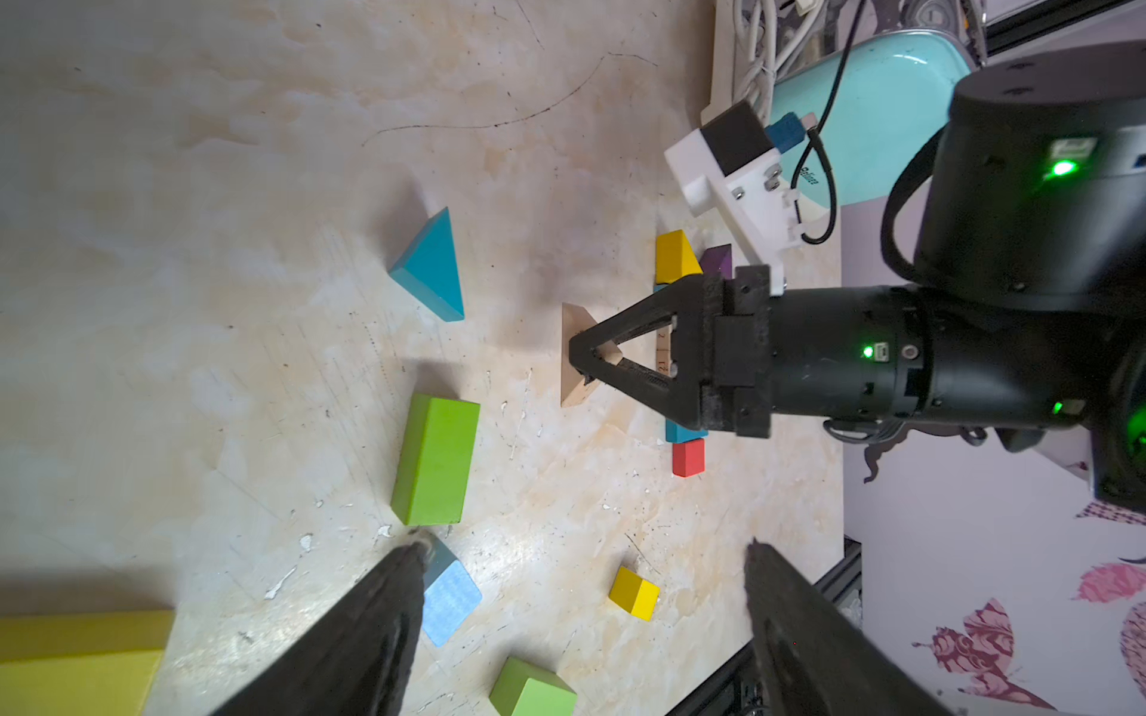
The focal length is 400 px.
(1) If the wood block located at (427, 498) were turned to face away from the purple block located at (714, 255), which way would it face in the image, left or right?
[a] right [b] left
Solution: b
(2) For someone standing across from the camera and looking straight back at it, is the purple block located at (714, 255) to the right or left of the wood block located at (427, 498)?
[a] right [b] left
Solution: b
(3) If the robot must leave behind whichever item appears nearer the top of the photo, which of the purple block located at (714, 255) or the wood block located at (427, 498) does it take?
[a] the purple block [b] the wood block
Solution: b
